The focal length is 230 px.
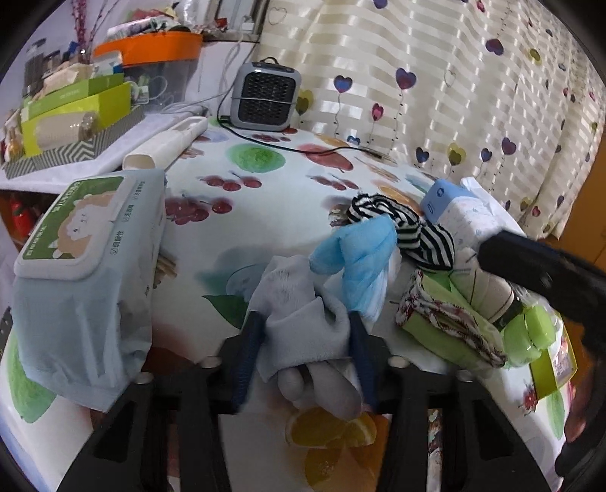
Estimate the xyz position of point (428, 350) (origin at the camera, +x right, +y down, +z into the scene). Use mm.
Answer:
(101, 74, 156)

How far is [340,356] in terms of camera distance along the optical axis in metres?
0.093

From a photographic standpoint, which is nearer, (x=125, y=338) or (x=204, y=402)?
(x=204, y=402)

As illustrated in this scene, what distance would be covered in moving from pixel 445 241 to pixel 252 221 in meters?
0.187

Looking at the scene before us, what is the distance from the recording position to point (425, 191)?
0.390 m

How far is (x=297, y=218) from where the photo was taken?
22.7cm

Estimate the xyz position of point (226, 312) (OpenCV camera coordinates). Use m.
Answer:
(-0.049, 0.036, 0.143)

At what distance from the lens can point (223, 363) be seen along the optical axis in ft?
0.247

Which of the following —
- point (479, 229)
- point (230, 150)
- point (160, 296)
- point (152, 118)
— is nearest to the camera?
point (160, 296)

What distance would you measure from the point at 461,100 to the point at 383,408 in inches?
29.78

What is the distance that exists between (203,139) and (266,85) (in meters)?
0.145

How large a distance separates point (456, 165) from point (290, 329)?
2.577 ft

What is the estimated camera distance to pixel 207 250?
17.3 cm

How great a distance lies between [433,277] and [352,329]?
0.492 feet

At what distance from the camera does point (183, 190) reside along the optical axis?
21.5 cm

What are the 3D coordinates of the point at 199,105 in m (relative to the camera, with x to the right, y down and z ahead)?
(-0.276, -0.407, 0.484)

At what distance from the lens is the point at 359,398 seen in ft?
0.285

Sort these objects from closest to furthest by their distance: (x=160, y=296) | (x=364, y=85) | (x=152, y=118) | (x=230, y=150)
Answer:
(x=160, y=296) → (x=230, y=150) → (x=152, y=118) → (x=364, y=85)

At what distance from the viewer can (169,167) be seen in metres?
0.239

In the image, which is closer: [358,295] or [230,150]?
[358,295]

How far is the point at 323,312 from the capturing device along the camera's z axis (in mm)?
106

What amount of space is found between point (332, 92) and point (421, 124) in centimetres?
27.6

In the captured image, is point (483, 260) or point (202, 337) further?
point (202, 337)
